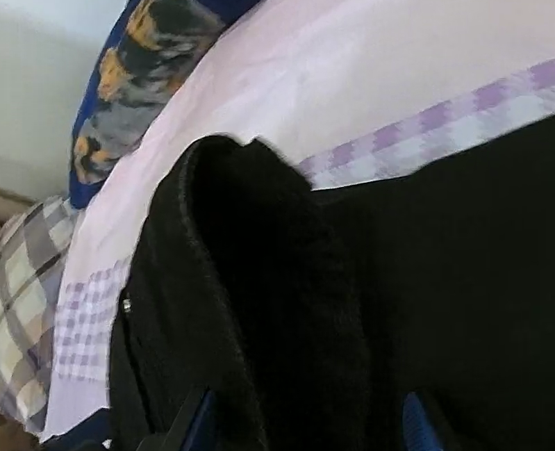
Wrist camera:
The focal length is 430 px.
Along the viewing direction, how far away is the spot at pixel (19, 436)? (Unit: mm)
~975 mm
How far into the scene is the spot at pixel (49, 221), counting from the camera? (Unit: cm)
~81.7 cm
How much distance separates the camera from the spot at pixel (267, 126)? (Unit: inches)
~10.8 in
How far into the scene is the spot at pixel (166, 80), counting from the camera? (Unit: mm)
~472 mm
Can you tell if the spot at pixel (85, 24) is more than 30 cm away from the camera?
Yes
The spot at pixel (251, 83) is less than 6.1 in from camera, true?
No
